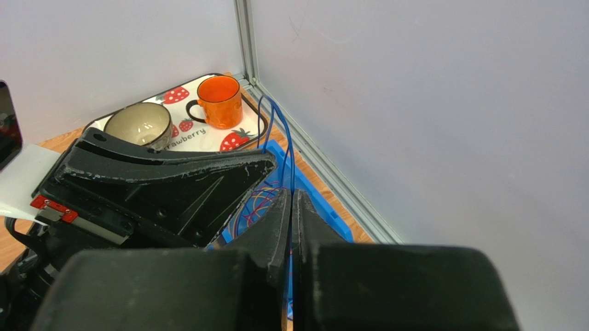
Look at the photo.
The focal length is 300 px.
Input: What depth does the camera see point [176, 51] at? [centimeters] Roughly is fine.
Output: 68
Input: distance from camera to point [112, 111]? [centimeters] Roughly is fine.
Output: 70
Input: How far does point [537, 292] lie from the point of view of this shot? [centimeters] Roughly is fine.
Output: 36
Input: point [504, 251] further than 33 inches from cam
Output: No
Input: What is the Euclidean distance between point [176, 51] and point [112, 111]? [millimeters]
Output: 209
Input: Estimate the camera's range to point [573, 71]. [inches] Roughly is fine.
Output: 9
